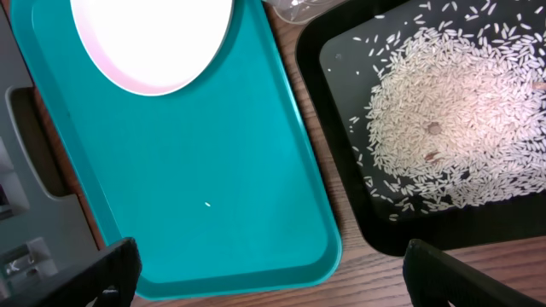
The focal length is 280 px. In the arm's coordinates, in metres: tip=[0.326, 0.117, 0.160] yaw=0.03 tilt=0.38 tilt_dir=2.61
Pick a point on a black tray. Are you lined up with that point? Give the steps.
Black tray: at (508, 220)
Going straight down, the gripper lands at: (328, 154)
Offset right in the image ≈ 0.131 m
Offset up in the image ≈ -0.037 m
Image right, in the arm's axes = (cos(yaw), sin(yaw)) = (cos(0.03), sin(0.03)) = (1.000, 0.030)
Image up, in the arm's axes = (-sin(yaw), cos(yaw)) = (-0.030, 1.000)
Move = offset right · image right + offset up · image up = 0.131 · (1.000, 0.030) + (-0.037) · (-0.030, 1.000) = (0.132, -0.033) m
New position = tip + move = (0.326, 0.117) + (0.132, -0.033) = (0.458, 0.084) m
Length of the move = √(0.132² + (-0.033)²) = 0.136 m
Lined up (within 0.02 m)? 0.136 ≥ 0.02, so no
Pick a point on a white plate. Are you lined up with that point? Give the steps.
White plate: at (152, 41)
Going straight down, the gripper lands at: (328, 154)
Offset right in the image ≈ -0.183 m
Offset up in the image ≈ 0.102 m
Image right, in the arm's axes = (cos(yaw), sin(yaw)) = (cos(0.03), sin(0.03)) = (1.000, 0.030)
Image up, in the arm's axes = (-sin(yaw), cos(yaw)) = (-0.030, 1.000)
Move = offset right · image right + offset up · image up = -0.183 · (1.000, 0.030) + 0.102 · (-0.030, 1.000) = (-0.186, 0.097) m
New position = tip + move = (0.326, 0.117) + (-0.186, 0.097) = (0.140, 0.214) m
Length of the move = √((-0.186)² + 0.097²) = 0.210 m
Lined up (within 0.02 m)? 0.210 ≥ 0.02, so no
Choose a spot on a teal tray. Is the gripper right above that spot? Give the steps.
Teal tray: at (192, 147)
Going straight down, the gripper lands at: (328, 154)
Offset right in the image ≈ -0.146 m
Offset up in the image ≈ -0.008 m, after correcting for the viewing angle (in raw pixels, the point is above the landing spot)
Image right, in the arm's axes = (cos(yaw), sin(yaw)) = (cos(0.03), sin(0.03)) = (1.000, 0.030)
Image up, in the arm's axes = (-sin(yaw), cos(yaw)) = (-0.030, 1.000)
Move = offset right · image right + offset up · image up = -0.146 · (1.000, 0.030) + (-0.008) · (-0.030, 1.000) = (-0.146, -0.012) m
New position = tip + move = (0.326, 0.117) + (-0.146, -0.012) = (0.180, 0.105) m
Length of the move = √((-0.146)² + (-0.012)²) = 0.146 m
Lined up (within 0.02 m)? 0.146 ≥ 0.02, so no
